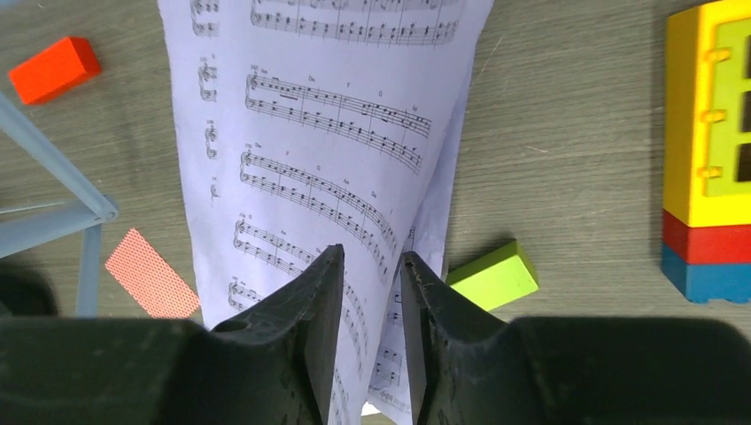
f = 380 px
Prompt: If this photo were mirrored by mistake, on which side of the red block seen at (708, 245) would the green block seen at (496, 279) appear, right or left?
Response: Right.

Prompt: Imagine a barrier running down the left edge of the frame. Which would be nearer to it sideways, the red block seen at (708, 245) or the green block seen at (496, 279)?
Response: The green block.

